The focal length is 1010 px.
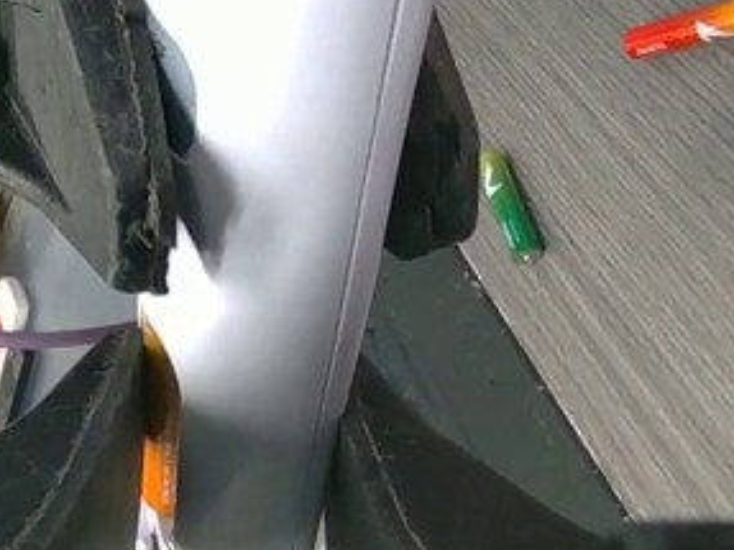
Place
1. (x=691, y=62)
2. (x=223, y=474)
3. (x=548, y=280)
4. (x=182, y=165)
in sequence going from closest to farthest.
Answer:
1. (x=182, y=165)
2. (x=223, y=474)
3. (x=691, y=62)
4. (x=548, y=280)

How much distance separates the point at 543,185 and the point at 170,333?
0.260 m

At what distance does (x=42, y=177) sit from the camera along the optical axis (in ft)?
0.373

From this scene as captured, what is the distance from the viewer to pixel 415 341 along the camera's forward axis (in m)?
0.402

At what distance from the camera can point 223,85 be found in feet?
0.289

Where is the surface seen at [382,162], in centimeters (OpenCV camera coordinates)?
(0.1, -1.0, 9.0)

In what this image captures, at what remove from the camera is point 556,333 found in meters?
0.347

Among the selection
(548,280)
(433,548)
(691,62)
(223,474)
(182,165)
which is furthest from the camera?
(548,280)

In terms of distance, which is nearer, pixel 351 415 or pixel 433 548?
pixel 433 548

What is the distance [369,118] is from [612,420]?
258 millimetres

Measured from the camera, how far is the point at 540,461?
34.7 cm

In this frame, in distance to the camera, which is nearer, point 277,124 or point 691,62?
point 277,124

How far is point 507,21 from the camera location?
0.375 metres

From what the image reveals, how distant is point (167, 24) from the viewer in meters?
0.092

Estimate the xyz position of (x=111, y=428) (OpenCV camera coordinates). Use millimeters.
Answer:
(-26, 16, 102)

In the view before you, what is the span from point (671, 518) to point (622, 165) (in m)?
0.108

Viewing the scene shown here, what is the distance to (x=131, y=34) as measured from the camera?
9.2 cm

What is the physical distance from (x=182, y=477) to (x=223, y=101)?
52mm

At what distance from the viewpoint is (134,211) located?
0.087m

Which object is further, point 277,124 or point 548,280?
point 548,280

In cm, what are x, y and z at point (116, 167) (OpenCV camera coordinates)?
(-2.2, -0.9, 8.6)

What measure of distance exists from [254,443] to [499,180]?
26.2cm

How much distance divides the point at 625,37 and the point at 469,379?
0.133 m
